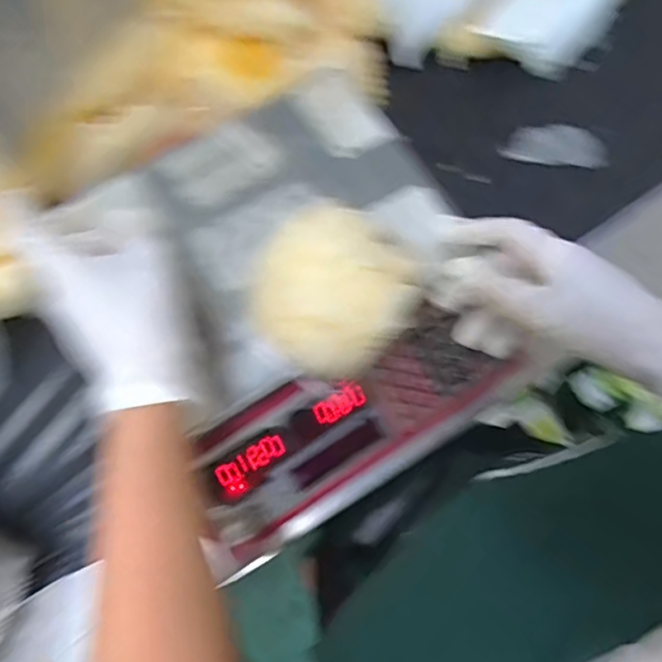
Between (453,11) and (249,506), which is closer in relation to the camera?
(249,506)

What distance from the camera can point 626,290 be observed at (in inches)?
13.36

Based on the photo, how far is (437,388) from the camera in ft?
1.58

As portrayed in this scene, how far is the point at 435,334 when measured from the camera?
0.48m

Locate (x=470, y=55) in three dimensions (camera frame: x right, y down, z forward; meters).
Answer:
(0.148, -0.293, 0.614)

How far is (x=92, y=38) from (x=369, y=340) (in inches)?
13.46

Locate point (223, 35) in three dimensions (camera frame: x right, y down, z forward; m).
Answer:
(-0.099, -0.271, 0.527)

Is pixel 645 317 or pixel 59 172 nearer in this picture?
pixel 645 317

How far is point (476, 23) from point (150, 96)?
0.34m

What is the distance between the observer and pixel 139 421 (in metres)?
0.33

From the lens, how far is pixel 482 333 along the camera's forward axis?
40.9cm

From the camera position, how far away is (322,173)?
471mm

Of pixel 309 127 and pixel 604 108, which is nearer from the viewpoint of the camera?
pixel 309 127

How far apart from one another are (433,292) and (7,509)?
412mm

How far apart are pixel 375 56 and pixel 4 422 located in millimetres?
511

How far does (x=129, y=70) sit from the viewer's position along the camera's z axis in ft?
1.61

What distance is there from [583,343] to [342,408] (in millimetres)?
195

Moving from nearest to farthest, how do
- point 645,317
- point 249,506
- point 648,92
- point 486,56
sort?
point 645,317 → point 249,506 → point 486,56 → point 648,92

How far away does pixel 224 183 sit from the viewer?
47.0 cm

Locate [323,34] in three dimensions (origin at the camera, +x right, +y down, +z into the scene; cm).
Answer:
(-0.7, -29.1, 56.4)

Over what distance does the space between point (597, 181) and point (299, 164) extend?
1.085ft

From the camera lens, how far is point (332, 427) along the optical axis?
465mm

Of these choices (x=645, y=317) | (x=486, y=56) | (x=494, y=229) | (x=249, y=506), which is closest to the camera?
(x=645, y=317)
